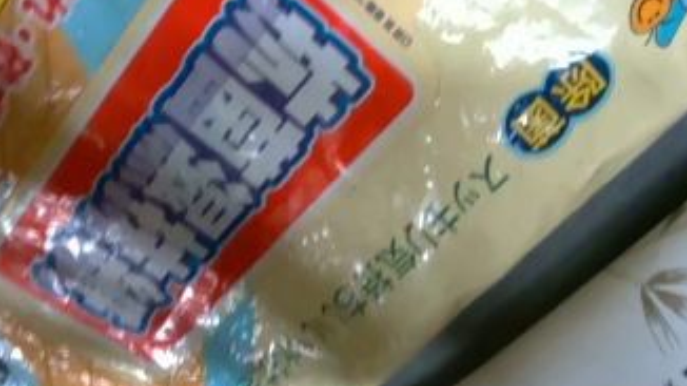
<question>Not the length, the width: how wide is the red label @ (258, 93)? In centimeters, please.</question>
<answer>Around 4.2 cm</answer>
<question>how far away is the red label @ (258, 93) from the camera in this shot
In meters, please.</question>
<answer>Around 0.126 m</answer>
